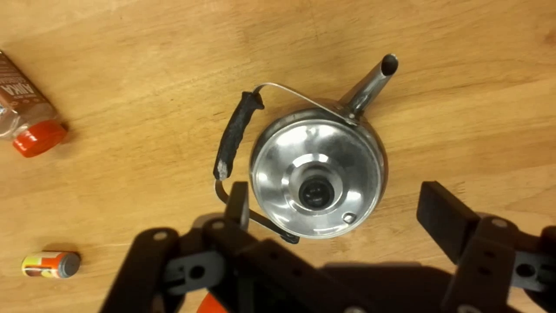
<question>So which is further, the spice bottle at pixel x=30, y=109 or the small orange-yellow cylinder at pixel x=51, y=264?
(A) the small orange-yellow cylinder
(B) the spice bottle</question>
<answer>A</answer>
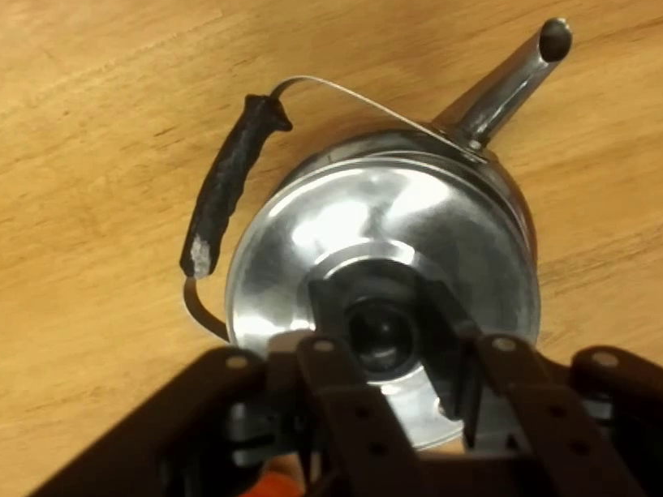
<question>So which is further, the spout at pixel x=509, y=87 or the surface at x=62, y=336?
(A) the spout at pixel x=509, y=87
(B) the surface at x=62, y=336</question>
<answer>B</answer>
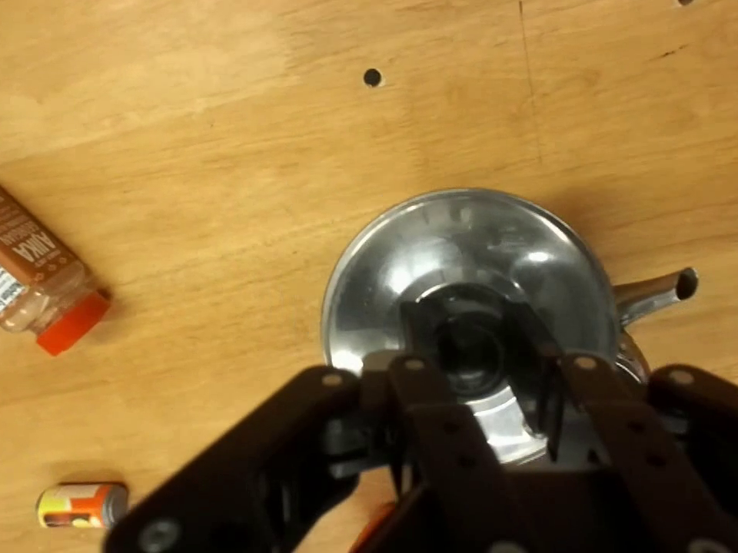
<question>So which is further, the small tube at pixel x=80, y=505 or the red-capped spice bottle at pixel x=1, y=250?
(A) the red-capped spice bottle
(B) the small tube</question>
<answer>B</answer>
